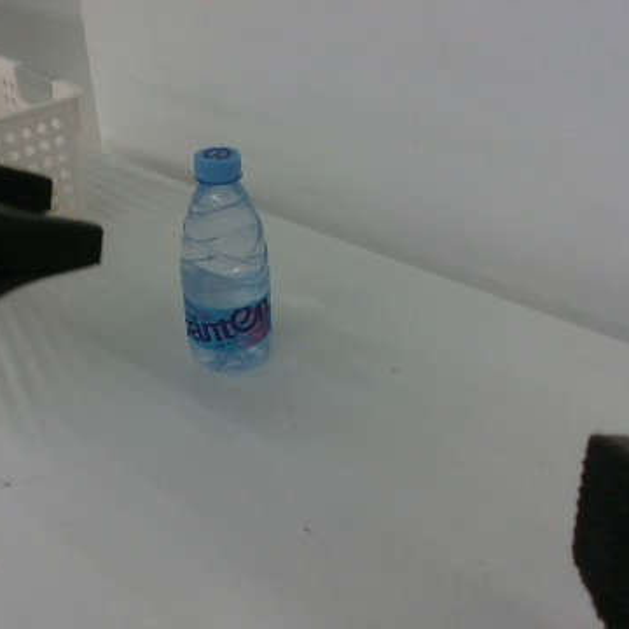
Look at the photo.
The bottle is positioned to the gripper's left.
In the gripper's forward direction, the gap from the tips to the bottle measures 42.3 centimeters.
